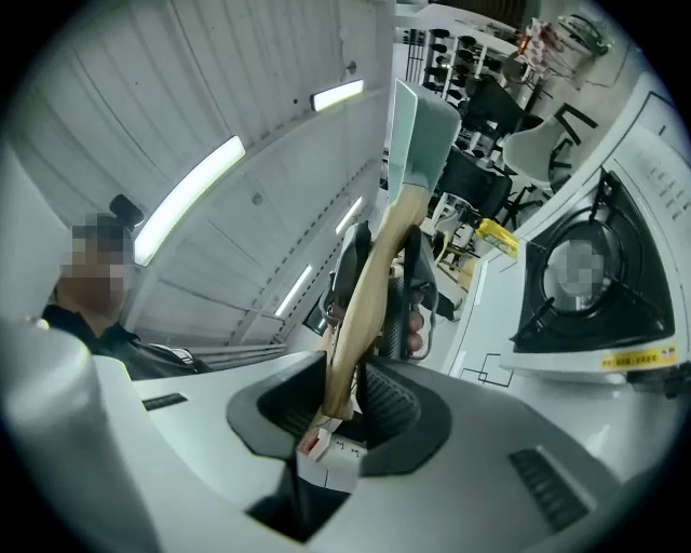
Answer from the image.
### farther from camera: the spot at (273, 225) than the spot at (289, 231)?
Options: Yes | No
No

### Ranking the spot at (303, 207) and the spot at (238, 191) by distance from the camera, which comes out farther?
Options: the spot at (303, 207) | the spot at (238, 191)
the spot at (303, 207)

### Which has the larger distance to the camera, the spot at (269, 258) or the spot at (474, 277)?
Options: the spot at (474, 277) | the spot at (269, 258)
the spot at (269, 258)

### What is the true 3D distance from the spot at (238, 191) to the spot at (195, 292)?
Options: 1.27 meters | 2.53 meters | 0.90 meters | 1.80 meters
1.27 meters

